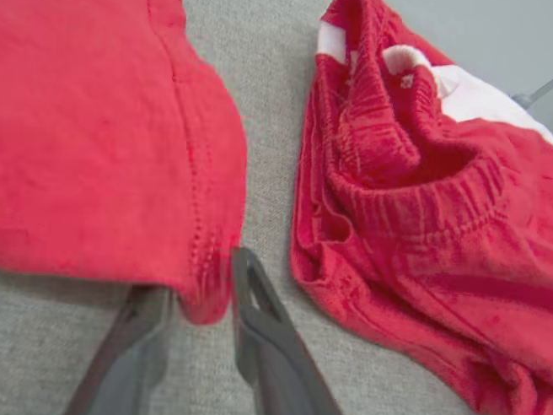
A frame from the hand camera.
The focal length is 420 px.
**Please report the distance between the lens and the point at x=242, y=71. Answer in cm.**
I'd estimate 18.6 centimeters.

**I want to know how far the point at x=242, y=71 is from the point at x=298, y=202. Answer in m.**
About 0.069 meters apart.

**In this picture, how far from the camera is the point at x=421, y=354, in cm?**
It's 15.2 centimeters away.

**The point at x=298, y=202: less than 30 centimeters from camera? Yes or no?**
yes

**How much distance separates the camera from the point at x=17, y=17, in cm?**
It's 11.5 centimeters away.

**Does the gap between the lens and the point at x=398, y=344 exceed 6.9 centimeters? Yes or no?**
yes

